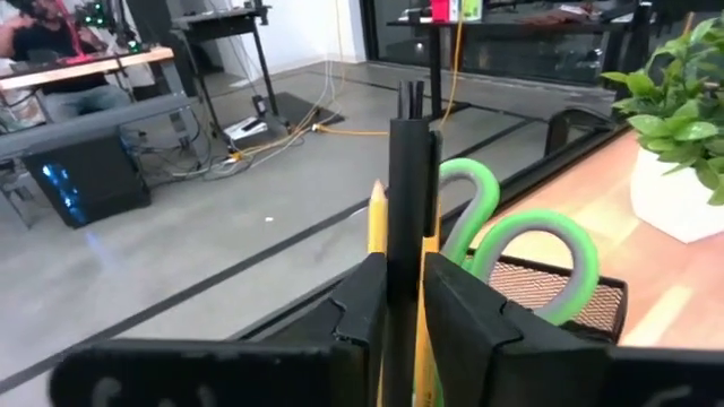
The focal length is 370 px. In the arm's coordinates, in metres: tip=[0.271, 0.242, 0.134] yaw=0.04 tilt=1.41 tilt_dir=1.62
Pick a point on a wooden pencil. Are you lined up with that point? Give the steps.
Wooden pencil: at (377, 215)
Where the gripper would land if it went straight down: (399, 271)
Error right in the image ≈ -0.005 m
Error up in the image ≈ 0.007 m
Image right, in the arm's axes = (cos(yaw), sin(yaw)) = (cos(0.04), sin(0.04)) = (0.999, 0.040)
Image up, in the arm's axes = (-sin(yaw), cos(yaw)) = (-0.040, 0.999)
Move = error right × image right + error up × image up = -0.005 × (0.999, 0.040) + 0.007 × (-0.040, 0.999) = (-0.005, 0.007) m
Target = tip + move = (0.271, 0.242) + (-0.005, 0.007) = (0.266, 0.249) m
Distance to move = √((-0.005)² + 0.007²) = 0.009 m
Lined up (within 0.02 m)? 0.009 < 0.02, so yes
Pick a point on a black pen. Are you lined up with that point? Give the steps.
Black pen: at (405, 169)
Where the gripper would land if it went straight down: (399, 271)
Error right in the image ≈ 0.003 m
Error up in the image ≈ 0.001 m
Image right, in the arm's axes = (cos(yaw), sin(yaw)) = (cos(0.04), sin(0.04)) = (0.999, 0.040)
Image up, in the arm's axes = (-sin(yaw), cos(yaw)) = (-0.040, 0.999)
Move = error right × image right + error up × image up = 0.003 × (0.999, 0.040) + 0.001 × (-0.040, 0.999) = (0.003, 0.001) m
Target = tip + move = (0.271, 0.242) + (0.003, 0.001) = (0.274, 0.243) m
Distance to move = √(0.003² + 0.001²) = 0.003 m
Lined up (within 0.02 m)? 0.003 < 0.02, so yes
